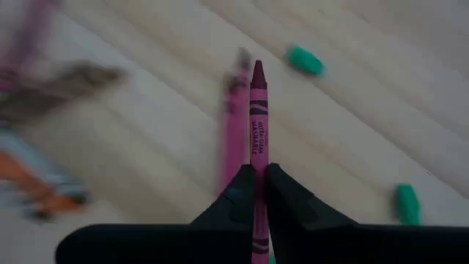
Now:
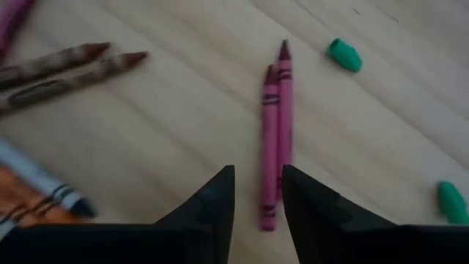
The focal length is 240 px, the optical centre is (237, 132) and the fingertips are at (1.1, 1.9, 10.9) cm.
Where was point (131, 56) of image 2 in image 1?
[109, 74]
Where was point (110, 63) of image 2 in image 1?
[94, 80]
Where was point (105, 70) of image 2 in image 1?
[92, 86]
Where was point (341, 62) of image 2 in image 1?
[301, 68]
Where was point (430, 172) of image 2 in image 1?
[389, 174]
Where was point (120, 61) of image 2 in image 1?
[101, 79]
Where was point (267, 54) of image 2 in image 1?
[227, 62]
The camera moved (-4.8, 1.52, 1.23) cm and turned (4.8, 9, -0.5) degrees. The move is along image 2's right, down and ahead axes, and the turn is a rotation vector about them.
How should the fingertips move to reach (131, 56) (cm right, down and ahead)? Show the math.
Same point in image 1: (109, 74)
Lens distortion: small
With the camera's turn undone = (109, 74) rotated by (-4.8, -9, 0.5) degrees = (59, 89)
Shift in x = 59 − 131 = -72 px
Pixels from centre = 59 − 237 = -178 px
Depth = (focal length × move right − pixels from centre × move ahead) / shift = (240 × (-4.8) − (-178) × 1.23) / (-72) = (-1152 − (-218.94)) / (-72) = -933.06 / (-72) = 13.0 cm
Right of the camera ≈ -5.8 cm
Down from the camera ≈ -4.2 cm
From the fingertips = (right, down, depth) − fingertips = (-5.8, -4.2, 13.0) − (1.1, 1.9, 10.9) = (-6.9, -6.1, 2.1) cm
Would closing now pinch that exact spot? no
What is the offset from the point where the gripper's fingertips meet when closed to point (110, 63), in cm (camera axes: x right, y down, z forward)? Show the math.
Same point in image 1: (94, 80)
Lens distortion: small
With the camera's turn undone = (94, 80) rotated by (-4.8, -9, 0.5) degrees = (41, 94)
Shift in x = 41 − 110 = -69 px
Pixels from centre = 41 − 237 = -196 px
Depth = (focal length × move right − pixels from centre × move ahead) / shift = (240 × (-4.8) − (-196) × 1.23) / (-69) = (-1152 − (-241.08)) / (-69) = -910.92 / (-69) = 13.2 cm
Right of the camera ≈ -7.1 cm
Down from the camera ≈ -3.9 cm
From the fingertips = (right, down, depth) − fingertips = (-7.1, -3.9, 13.2) − (1.1, 1.9, 10.9) = (-8.2, -5.8, 2.3) cm
Would closing now pinch that exact spot? no
